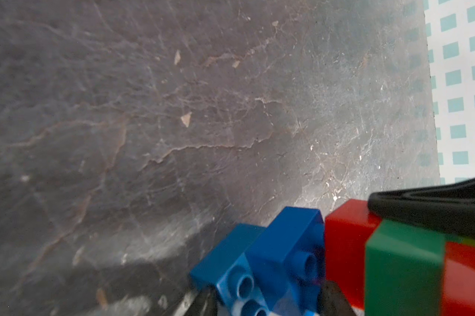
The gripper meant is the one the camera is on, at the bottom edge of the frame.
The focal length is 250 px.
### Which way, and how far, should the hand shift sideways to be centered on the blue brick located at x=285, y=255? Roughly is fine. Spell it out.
Right eight millimetres.

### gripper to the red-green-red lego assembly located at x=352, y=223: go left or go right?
Right.

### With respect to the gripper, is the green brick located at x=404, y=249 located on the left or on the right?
Right.

